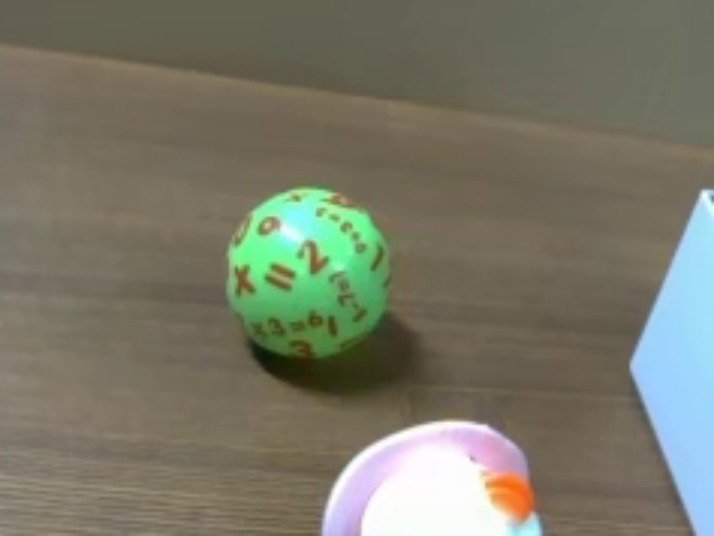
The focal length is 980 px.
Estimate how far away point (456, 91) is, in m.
0.63
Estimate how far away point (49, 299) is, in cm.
38.6
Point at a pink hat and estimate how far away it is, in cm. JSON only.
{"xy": [471, 441], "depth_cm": 29.5}
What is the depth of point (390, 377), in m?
0.39
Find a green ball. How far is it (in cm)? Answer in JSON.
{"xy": [311, 263], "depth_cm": 35.2}
